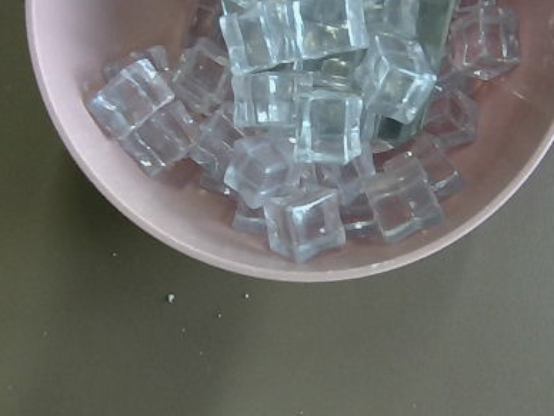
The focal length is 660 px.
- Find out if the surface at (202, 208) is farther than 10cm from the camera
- Yes
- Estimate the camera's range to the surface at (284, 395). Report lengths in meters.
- Around 0.322m
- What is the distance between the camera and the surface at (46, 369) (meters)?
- Around 0.328m
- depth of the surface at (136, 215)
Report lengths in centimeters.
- Around 23.1cm
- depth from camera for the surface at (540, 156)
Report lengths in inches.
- Around 8.8in
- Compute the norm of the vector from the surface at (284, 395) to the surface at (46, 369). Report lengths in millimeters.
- Around 117mm
